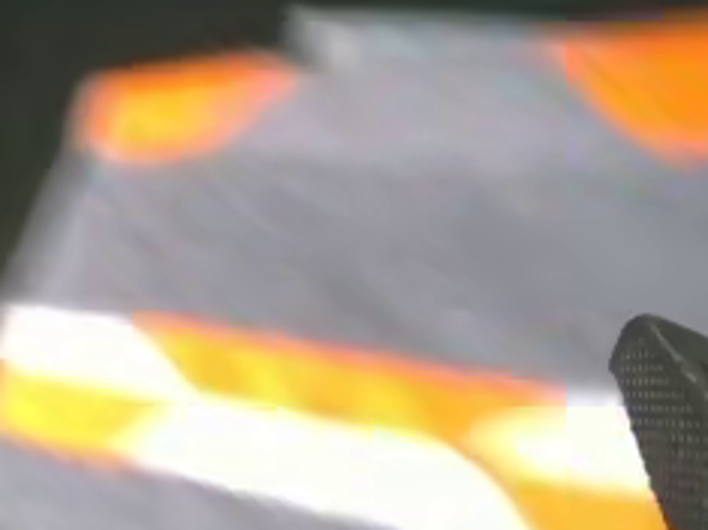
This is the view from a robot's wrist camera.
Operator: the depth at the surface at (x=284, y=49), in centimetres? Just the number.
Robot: 24.4
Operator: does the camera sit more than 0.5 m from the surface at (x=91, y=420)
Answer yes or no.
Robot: no
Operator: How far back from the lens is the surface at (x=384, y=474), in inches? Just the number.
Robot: 8.8
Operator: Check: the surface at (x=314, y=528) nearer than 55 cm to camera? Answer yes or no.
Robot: yes
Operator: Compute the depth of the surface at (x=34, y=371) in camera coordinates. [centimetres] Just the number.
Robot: 25.1
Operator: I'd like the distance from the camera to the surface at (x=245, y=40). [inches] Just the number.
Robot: 9.8
